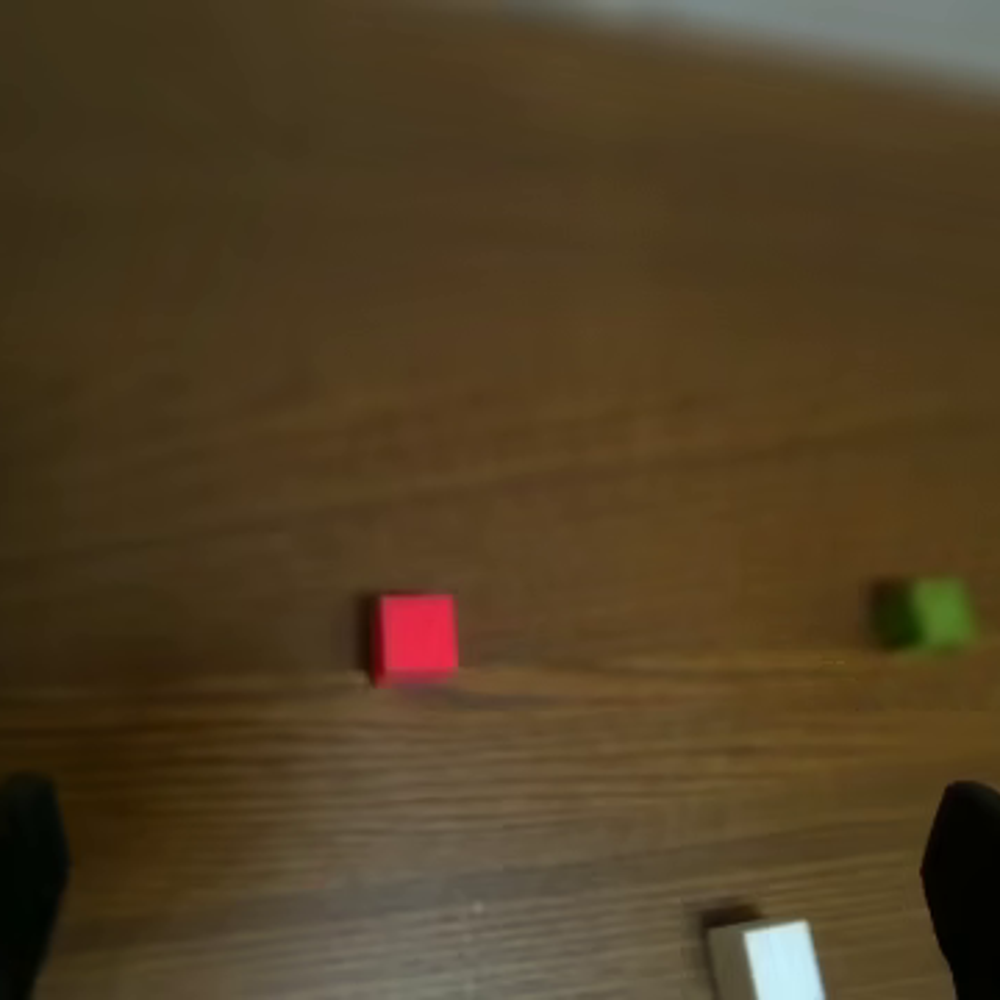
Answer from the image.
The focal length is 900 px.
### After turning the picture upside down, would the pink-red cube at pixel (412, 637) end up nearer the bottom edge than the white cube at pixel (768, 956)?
yes

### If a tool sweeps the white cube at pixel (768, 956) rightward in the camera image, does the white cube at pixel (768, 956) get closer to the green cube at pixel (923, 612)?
yes

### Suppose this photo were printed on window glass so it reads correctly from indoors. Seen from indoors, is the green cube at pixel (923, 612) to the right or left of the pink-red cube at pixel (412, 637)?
right

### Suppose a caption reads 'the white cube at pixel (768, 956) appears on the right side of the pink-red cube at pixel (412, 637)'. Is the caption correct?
yes

